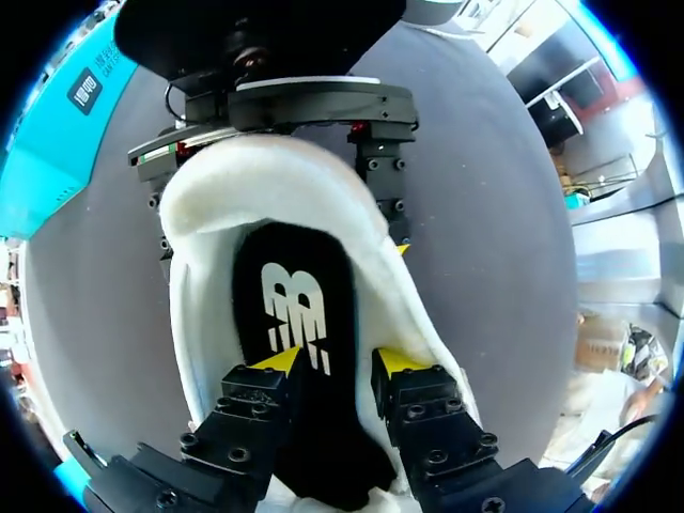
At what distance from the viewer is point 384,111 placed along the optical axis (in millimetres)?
75

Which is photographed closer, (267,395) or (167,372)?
(267,395)

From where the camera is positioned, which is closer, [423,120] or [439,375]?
[439,375]

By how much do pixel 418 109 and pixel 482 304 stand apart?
0.194 meters

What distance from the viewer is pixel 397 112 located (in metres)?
0.077

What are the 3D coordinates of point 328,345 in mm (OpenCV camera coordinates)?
(-6, 42, 108)

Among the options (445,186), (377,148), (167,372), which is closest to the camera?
(377,148)

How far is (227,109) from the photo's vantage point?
72mm

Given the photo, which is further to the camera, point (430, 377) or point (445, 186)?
point (445, 186)

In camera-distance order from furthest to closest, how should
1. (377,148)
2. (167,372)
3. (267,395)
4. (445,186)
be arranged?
(445,186) → (167,372) → (377,148) → (267,395)

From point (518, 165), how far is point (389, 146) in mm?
237

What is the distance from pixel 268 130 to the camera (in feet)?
0.235

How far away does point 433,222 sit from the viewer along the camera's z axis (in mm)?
166

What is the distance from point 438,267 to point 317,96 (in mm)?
143

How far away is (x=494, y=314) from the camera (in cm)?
16.9

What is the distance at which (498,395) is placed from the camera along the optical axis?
165mm

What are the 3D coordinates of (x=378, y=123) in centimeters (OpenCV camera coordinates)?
(1.6, -5.7, 8.0)

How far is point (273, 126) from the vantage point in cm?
7.0

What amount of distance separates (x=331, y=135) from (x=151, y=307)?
0.197 meters

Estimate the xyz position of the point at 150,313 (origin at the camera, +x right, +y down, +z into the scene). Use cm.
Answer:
(-14.7, 4.0, 12.6)

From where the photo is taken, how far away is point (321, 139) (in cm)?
15.8

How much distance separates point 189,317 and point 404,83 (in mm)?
268
